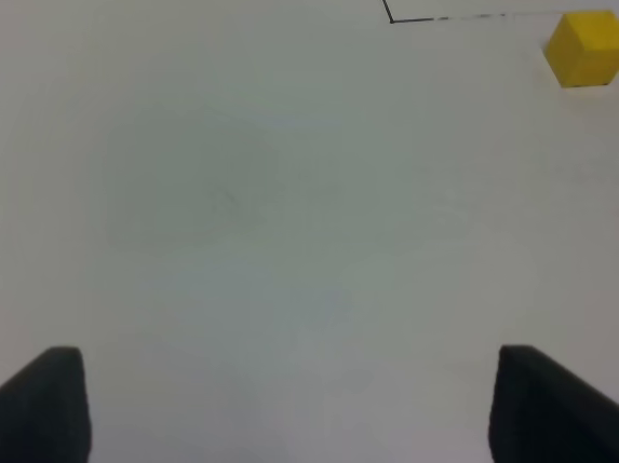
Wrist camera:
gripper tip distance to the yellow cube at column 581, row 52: 425 mm.
